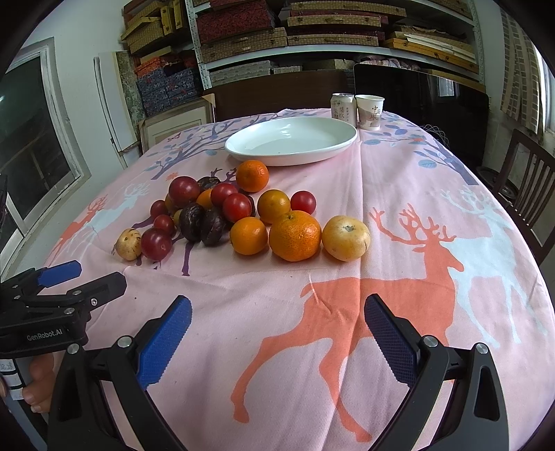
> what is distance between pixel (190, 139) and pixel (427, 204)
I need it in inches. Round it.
About 25 in apart.
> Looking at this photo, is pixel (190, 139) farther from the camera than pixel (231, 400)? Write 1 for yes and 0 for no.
1
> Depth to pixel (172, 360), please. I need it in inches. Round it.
Roughly 5 in from the viewpoint.
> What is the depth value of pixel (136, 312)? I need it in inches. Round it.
I'd estimate 7 in.
